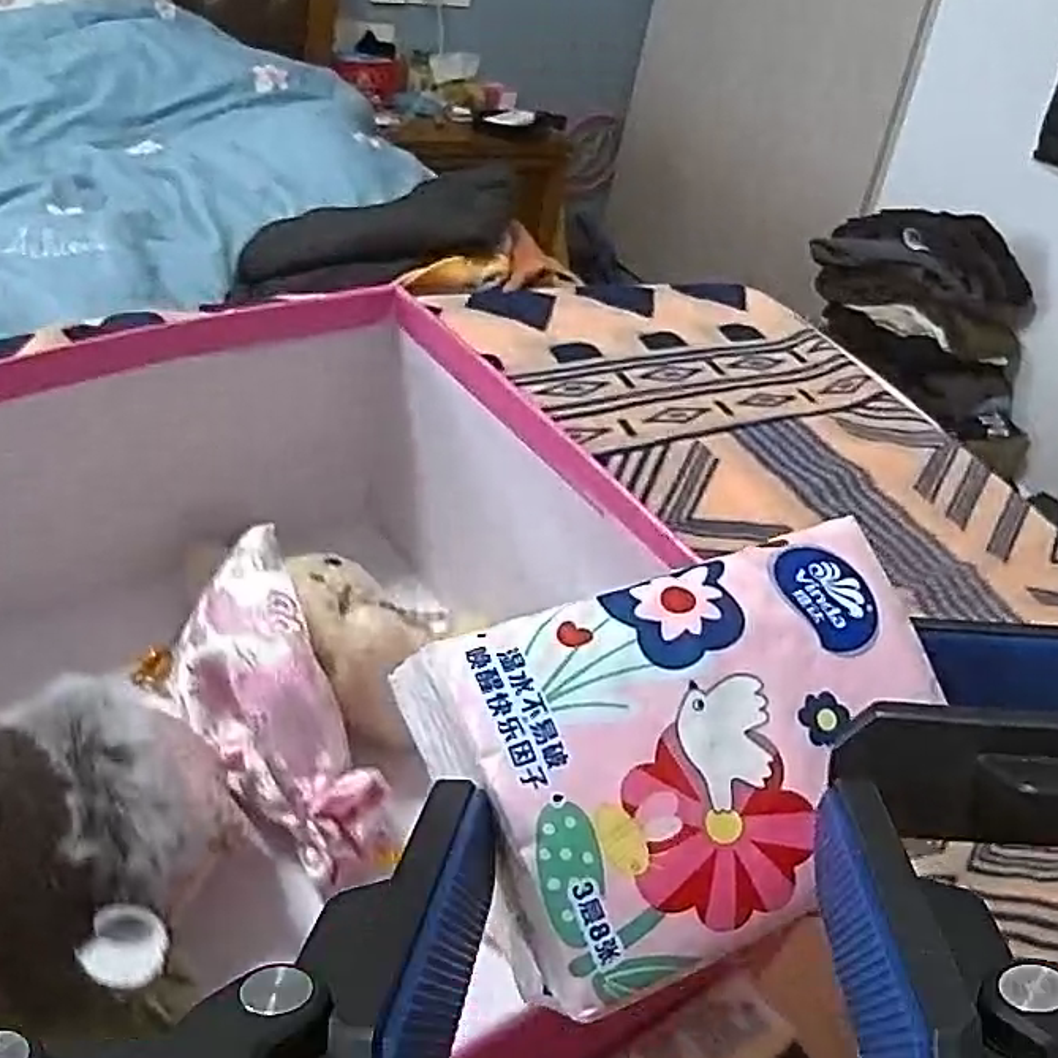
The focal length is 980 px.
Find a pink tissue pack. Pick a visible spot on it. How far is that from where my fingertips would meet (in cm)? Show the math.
Where the fingertips would meet: pixel (660, 814), depth ≈ 13.1 cm
Pink tissue pack: pixel (679, 783), depth ≈ 12.5 cm
Ahead = object depth - fingertip depth = 12.5 - 13.1 = -0.6 cm
Right of the fingertips ≈ 0.2 cm
Down from the fingertips ≈ -0.6 cm
Straight-line distance = √(ahead² + right² + down²) = √((-0.6)² + 0.2² + (-0.6)²) = 0.9 cm
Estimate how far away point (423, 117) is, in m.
1.863
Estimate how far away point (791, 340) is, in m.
0.636
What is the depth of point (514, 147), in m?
1.896
